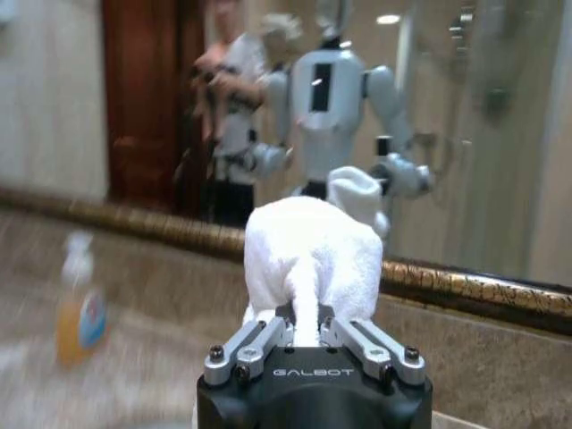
By my estimate, the surface at [277, 331] is 16.3 centimeters from the camera.
The vector from the surface at [277, 331] to the surface at [355, 292] has a length of 7.7 centimeters.
The depth of the surface at [502, 404] is 40.9 centimeters.
In the depth comparison of the surface at [355, 292] and the surface at [203, 337], the closer one is the surface at [355, 292].
The camera sees the surface at [484, 409] at a depth of 41.6 centimeters.
